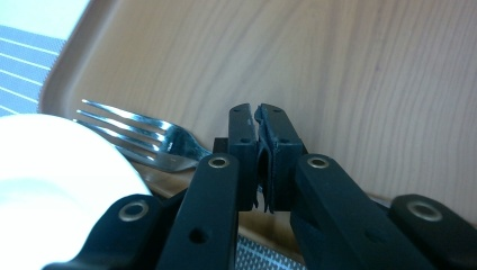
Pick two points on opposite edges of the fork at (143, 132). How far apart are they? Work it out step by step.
Physical size ≈ 2.4 cm
Opposite edges: (134, 159), (149, 117)
Size in the image = sqrt((149 - 134)^2 + (159 - 117)^2) = 45 px
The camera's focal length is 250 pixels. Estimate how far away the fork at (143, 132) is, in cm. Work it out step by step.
Depth = focal length * physical size / size in the image = 250 * 2.4 / 45 = 13.3 cm
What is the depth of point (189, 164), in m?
0.119
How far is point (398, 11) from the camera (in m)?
0.112
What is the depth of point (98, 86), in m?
0.153
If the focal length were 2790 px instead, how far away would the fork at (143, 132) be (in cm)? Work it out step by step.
Depth = focal length * physical size / size in the image = 2790 * 2.4 / 45 = 148.8 cm
